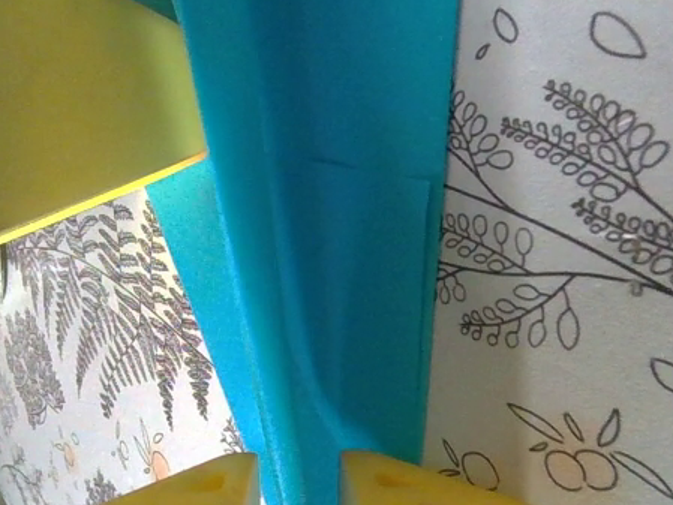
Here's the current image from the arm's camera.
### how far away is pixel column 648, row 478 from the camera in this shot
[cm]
6.8 cm, roughly.

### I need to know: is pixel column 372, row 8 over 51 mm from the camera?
Yep.

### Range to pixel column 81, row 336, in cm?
The depth is 18.9 cm.

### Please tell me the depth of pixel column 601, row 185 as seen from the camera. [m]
Approximately 0.067 m.

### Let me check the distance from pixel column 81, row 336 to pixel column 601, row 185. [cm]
Around 17.1 cm.

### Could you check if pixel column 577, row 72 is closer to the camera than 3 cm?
Nope.

